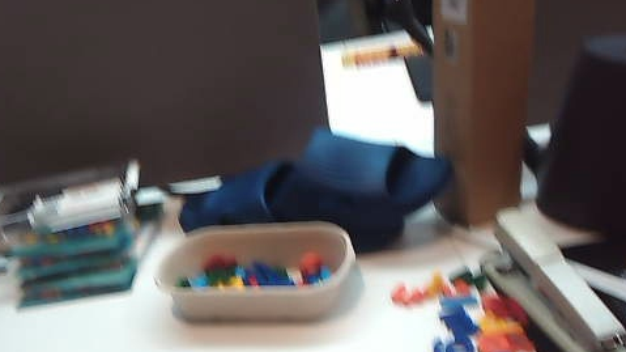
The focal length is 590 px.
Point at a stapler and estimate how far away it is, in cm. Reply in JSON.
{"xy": [531, 270], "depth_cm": 49.2}
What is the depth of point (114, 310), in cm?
61.9
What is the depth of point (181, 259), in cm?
61.6
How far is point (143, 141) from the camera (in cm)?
78.2
